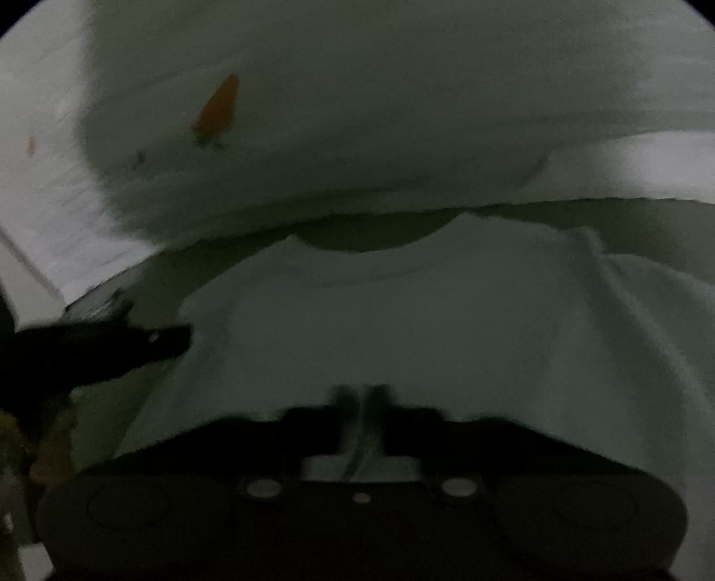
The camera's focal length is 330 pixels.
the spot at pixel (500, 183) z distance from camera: 0.21 metres.
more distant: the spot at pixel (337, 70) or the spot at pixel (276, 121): The spot at pixel (276, 121).
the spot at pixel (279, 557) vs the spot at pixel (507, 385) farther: The spot at pixel (507, 385).
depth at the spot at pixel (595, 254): 0.14 metres.
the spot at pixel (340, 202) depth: 0.27 metres.
